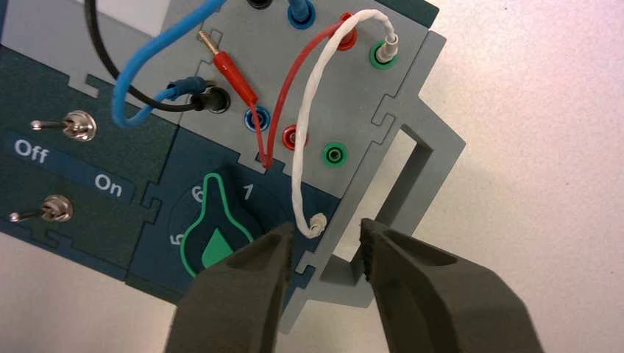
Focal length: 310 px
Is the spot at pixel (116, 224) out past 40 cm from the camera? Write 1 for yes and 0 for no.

0

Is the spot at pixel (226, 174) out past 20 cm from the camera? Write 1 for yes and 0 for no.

0

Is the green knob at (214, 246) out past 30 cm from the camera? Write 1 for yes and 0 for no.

0

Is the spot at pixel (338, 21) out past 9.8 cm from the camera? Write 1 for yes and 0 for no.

1

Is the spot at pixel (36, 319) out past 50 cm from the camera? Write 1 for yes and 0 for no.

0

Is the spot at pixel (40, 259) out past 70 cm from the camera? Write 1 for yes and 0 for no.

0

